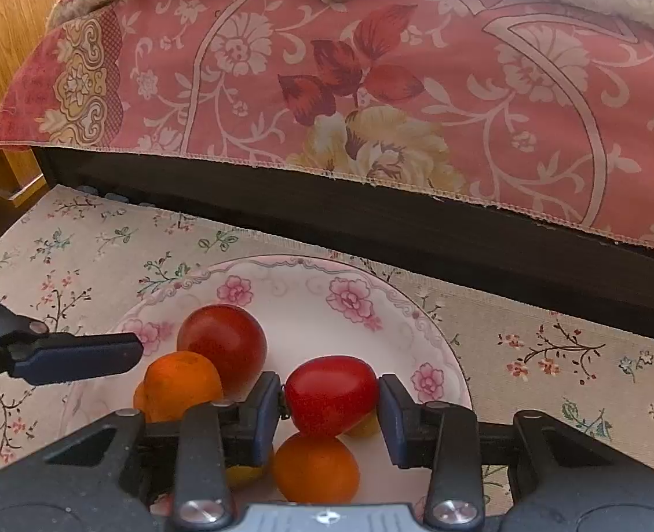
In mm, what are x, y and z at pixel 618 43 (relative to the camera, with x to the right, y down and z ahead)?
(131, -102, 142)

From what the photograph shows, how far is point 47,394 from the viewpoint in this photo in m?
0.212

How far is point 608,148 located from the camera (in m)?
0.164

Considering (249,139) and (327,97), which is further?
(249,139)

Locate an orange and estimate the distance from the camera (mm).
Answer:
(316, 467), 147 mm

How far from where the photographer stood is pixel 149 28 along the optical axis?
250mm

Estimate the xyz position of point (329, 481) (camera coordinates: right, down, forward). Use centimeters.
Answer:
(0.1, 7.9, 14.5)

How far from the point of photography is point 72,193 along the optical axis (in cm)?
35.4

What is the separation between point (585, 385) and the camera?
0.610 ft

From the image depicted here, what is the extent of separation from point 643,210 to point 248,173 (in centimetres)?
22.8

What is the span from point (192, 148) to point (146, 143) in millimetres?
45

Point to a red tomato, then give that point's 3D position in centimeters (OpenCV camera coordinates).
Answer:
(332, 394), at (0.2, 4.0, 13.1)

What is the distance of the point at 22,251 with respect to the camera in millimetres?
306

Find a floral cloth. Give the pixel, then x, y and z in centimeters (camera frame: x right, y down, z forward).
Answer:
(584, 374), at (13.4, 5.5, 19.1)

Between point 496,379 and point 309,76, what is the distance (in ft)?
0.607

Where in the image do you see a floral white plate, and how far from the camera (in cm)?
(324,287), 21.8 cm

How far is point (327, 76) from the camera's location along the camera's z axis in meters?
0.214

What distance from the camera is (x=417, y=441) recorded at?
9.6cm

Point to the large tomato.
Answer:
[223, 339]

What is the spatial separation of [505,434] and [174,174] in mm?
282

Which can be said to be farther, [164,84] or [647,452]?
[164,84]

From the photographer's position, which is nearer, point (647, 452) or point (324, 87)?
point (647, 452)

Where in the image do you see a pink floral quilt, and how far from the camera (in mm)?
(439,84), 192 mm
